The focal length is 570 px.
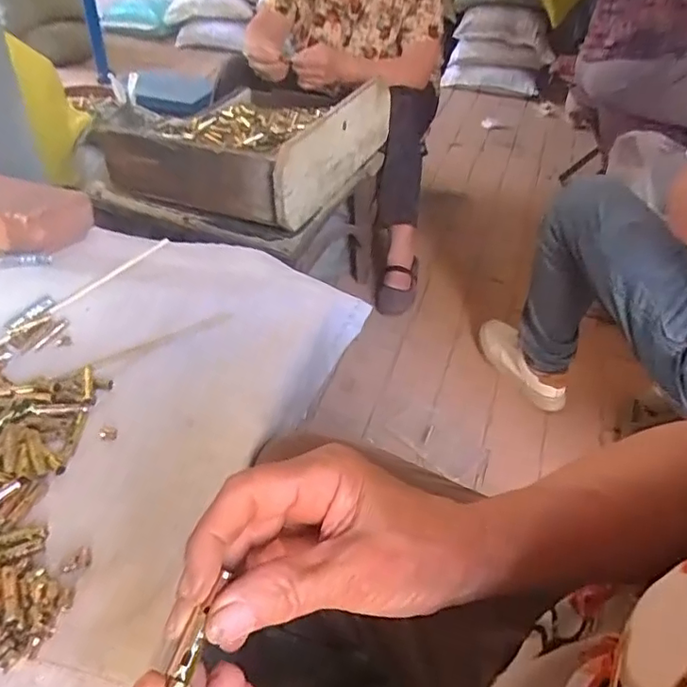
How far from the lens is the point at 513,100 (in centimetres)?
260.2

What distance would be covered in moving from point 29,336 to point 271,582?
1.404ft

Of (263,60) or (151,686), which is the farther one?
(263,60)

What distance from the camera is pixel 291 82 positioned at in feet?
3.995

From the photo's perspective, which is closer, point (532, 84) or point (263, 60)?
point (263, 60)

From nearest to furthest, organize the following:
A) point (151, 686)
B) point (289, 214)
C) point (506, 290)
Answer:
point (151, 686), point (289, 214), point (506, 290)

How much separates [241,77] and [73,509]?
115.5 centimetres

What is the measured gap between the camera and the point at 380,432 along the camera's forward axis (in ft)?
3.843

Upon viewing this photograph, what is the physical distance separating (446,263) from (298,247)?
720 millimetres

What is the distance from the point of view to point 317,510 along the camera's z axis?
24.2cm

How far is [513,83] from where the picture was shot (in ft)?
8.524

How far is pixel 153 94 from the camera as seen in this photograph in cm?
192.8

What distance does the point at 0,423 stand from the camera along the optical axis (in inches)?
17.15

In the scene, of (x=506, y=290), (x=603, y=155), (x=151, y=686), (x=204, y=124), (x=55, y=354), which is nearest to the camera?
(x=151, y=686)

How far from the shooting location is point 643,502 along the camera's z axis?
1.017 feet

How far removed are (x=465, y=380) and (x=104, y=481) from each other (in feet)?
3.451

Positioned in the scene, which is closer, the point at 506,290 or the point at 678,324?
the point at 678,324

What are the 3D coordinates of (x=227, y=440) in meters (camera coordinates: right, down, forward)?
(-0.090, 0.075, 0.443)

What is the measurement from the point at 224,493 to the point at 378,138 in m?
1.100

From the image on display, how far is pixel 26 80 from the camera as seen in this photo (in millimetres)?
1202

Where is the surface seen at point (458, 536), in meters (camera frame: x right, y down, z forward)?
(0.051, 0.085, 0.251)

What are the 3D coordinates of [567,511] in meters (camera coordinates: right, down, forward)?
(0.114, 0.086, 0.289)
